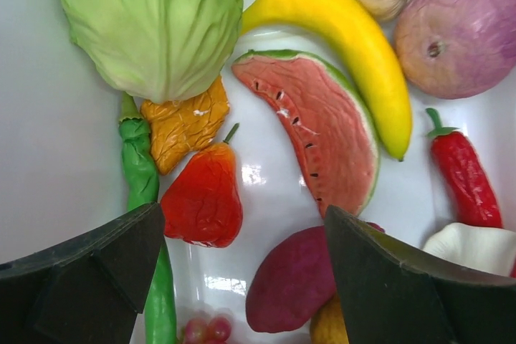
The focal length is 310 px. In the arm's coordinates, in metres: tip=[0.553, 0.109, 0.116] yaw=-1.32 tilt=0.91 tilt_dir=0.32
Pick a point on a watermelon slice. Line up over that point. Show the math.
Watermelon slice: pixel (312, 97)
Spot straight below the gripper: (258, 198)
Error right in the picture ≈ 0.039 m
Error up in the picture ≈ 0.072 m
Picture right, in the arm's axes = (cos(yaw), sin(yaw)) = (cos(-1.32), sin(-1.32)) = (0.248, -0.969)
Picture up, in the arm's axes = (-sin(yaw), cos(yaw)) = (0.969, 0.248)
Move = error right × picture right + error up × picture up = 0.039 × (0.248, -0.969) + 0.072 × (0.969, 0.248) = (0.079, -0.020) m
Goal = tip + move = (0.553, 0.109) + (0.079, -0.020) = (0.632, 0.089) m
Length of the move = √(0.079² + (-0.020)²) = 0.081 m
Lined up before moving (within 0.02 m)? 0.081 ≥ 0.02, so no
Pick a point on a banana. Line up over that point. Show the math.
Banana: pixel (337, 19)
Spot straight below the gripper: (258, 198)
Error right in the picture ≈ 0.055 m
Error up in the picture ≈ 0.123 m
Picture right, in the arm's axes = (cos(yaw), sin(yaw)) = (cos(-1.32), sin(-1.32)) = (0.248, -0.969)
Picture up, in the arm's axes = (-sin(yaw), cos(yaw)) = (0.969, 0.248)
Move = error right × picture right + error up × picture up = 0.055 × (0.248, -0.969) + 0.123 × (0.969, 0.248) = (0.133, -0.023) m
Goal = tip + move = (0.553, 0.109) + (0.133, -0.023) = (0.686, 0.086) m
Length of the move = √(0.133² + (-0.023)²) = 0.135 m
Lined up before moving (within 0.02 m)? 0.135 ≥ 0.02, so no
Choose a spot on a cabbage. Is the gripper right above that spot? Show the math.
Cabbage: pixel (158, 43)
Spot straight below the gripper: (258, 198)
Error right in the picture ≈ -0.044 m
Error up in the picture ≈ 0.082 m
Picture right, in the arm's axes = (cos(yaw), sin(yaw)) = (cos(-1.32), sin(-1.32)) = (0.248, -0.969)
Picture up, in the arm's axes = (-sin(yaw), cos(yaw)) = (0.969, 0.248)
Move = error right × picture right + error up × picture up = -0.044 × (0.248, -0.969) + 0.082 × (0.969, 0.248) = (0.069, 0.063) m
Goal = tip + move = (0.553, 0.109) + (0.069, 0.063) = (0.622, 0.172) m
Length of the move = √(0.069² + 0.063²) = 0.093 m
Lined up (within 0.02 m)? 0.093 ≥ 0.02, so no
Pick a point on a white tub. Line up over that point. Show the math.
White tub: pixel (36, 186)
Spot straight below the gripper: (258, 198)
Error right in the picture ≈ -0.103 m
Error up in the picture ≈ 0.011 m
Picture right, in the arm's axes = (cos(yaw), sin(yaw)) = (cos(-1.32), sin(-1.32)) = (0.248, -0.969)
Picture up, in the arm's axes = (-sin(yaw), cos(yaw)) = (0.969, 0.248)
Move = error right × picture right + error up × picture up = -0.103 × (0.248, -0.969) + 0.011 × (0.969, 0.248) = (-0.015, 0.103) m
Goal = tip + move = (0.553, 0.109) + (-0.015, 0.103) = (0.538, 0.212) m
Length of the move = √((-0.015)² + 0.103²) = 0.104 m
Lined up before moving (within 0.02 m)? 0.104 ≥ 0.02, so no
